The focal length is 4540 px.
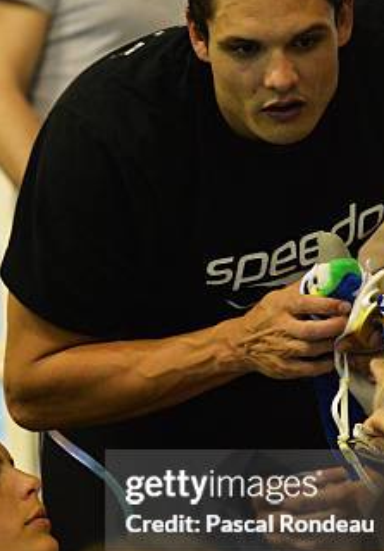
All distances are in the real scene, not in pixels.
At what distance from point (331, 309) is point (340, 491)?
0.92ft

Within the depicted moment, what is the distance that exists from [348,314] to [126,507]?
0.31 meters

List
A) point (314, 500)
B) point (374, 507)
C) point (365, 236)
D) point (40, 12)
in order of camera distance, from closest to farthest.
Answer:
1. point (374, 507)
2. point (314, 500)
3. point (365, 236)
4. point (40, 12)

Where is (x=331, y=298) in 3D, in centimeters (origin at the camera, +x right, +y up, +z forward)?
(14, -2, 468)

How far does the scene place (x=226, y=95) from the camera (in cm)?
509

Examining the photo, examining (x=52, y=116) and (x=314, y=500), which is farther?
(x=52, y=116)

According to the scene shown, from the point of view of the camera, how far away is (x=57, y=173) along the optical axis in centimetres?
526

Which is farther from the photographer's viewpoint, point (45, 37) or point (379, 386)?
point (45, 37)

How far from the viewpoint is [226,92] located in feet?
16.7

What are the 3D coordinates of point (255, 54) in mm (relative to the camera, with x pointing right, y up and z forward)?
(70, 242, 4980)

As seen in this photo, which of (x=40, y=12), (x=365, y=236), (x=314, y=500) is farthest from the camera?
(x=40, y=12)

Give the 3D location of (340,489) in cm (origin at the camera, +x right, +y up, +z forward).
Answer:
(15, -21, 448)

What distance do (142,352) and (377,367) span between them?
2.55 ft

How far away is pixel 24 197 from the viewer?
17.8ft

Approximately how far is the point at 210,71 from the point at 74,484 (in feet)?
2.04

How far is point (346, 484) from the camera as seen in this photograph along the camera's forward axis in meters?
4.48

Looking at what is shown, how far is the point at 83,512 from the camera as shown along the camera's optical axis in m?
5.56

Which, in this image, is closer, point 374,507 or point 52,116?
point 374,507

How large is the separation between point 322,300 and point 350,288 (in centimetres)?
4

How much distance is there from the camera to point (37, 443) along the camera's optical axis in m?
8.72

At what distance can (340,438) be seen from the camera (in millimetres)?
4722

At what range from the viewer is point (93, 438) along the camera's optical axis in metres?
5.49

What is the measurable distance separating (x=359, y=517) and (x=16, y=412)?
1276 mm
